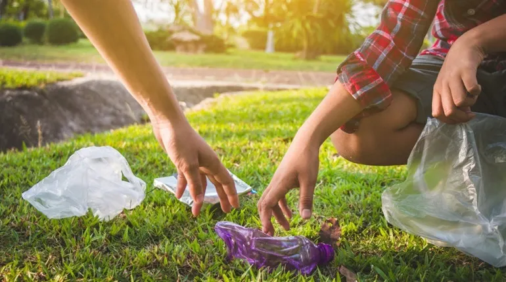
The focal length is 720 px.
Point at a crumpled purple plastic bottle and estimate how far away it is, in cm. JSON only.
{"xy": [273, 249], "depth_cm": 113.1}
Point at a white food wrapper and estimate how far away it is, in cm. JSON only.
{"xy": [209, 189], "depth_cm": 138.0}
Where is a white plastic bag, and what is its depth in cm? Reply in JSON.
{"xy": [88, 185], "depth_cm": 131.7}
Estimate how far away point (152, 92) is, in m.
1.03
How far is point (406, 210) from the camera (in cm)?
117.8
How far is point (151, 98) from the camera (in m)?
1.04
